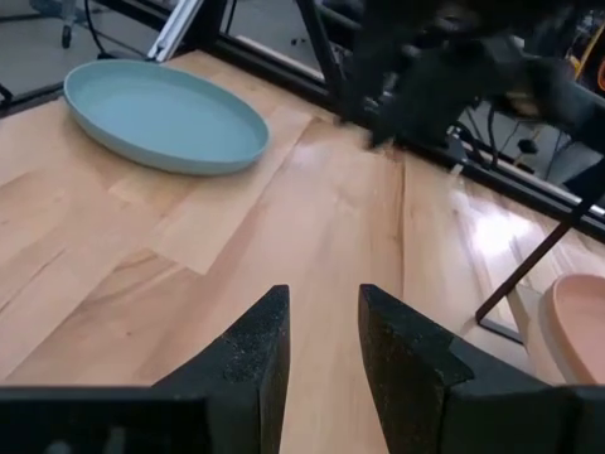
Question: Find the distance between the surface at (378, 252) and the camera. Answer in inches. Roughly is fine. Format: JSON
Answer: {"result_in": 14}

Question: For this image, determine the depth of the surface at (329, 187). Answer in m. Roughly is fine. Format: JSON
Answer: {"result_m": 0.40}

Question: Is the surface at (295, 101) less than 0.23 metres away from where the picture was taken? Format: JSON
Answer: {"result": false}

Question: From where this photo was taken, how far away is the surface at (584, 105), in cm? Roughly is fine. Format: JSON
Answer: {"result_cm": 22}

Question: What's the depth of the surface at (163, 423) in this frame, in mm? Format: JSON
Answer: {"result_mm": 34}

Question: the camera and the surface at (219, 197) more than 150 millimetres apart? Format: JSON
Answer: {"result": true}

